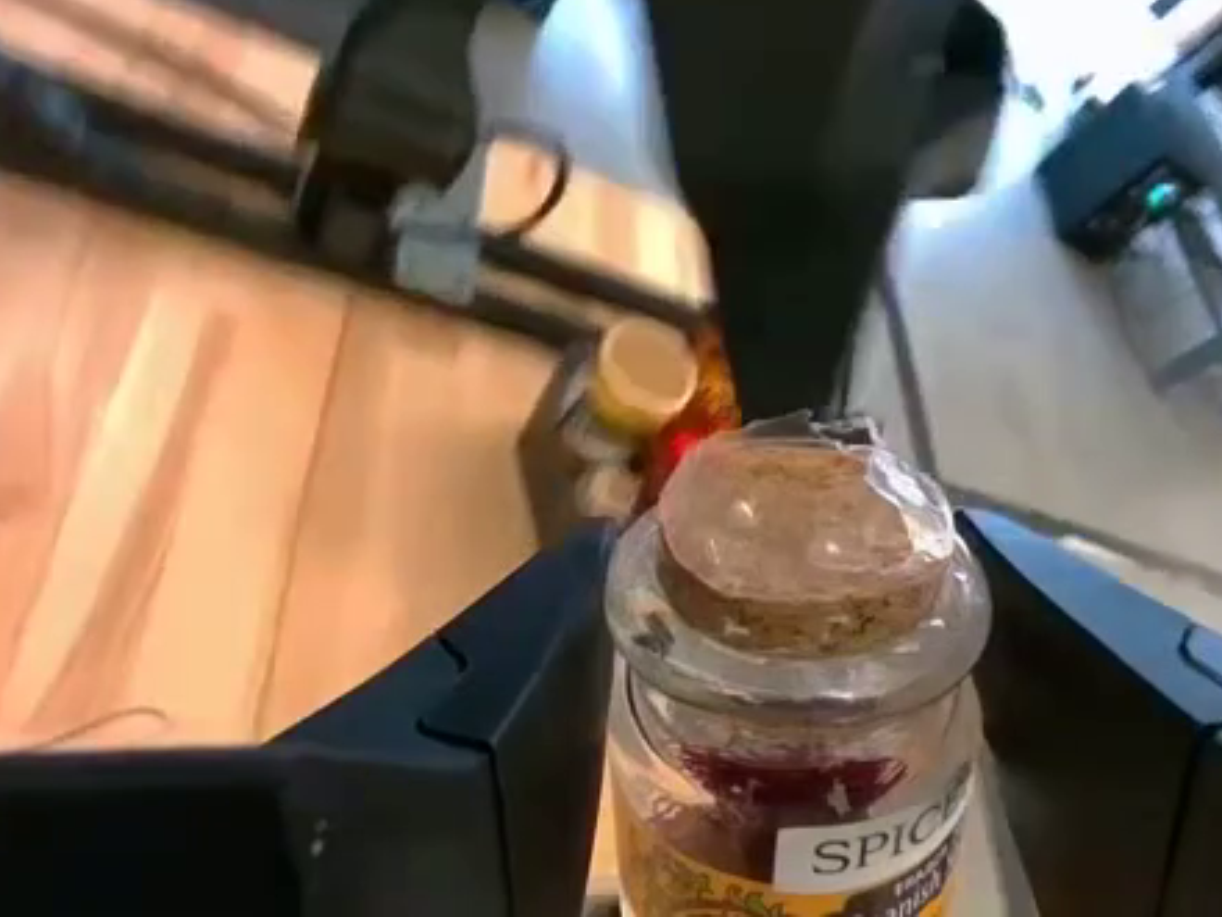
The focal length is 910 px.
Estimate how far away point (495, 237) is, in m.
0.63
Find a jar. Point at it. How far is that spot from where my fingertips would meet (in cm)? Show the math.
Where the fingertips would meet: pixel (802, 567), depth ≈ 10.9 cm
Jar: pixel (795, 584), depth ≈ 8.1 cm
Forward = object depth − fingertip depth = 8.1 − 10.9 = -2.8 cm
Right of the fingertips ≈ -0.3 cm
Down from the fingertips ≈ -0.3 cm
Straight-line distance = √(forward² + right² + down²) = √((-2.8)² + (-0.3)² + (-0.3)²) = 2.8 cm
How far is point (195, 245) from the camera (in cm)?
52.3
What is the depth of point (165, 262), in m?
0.51
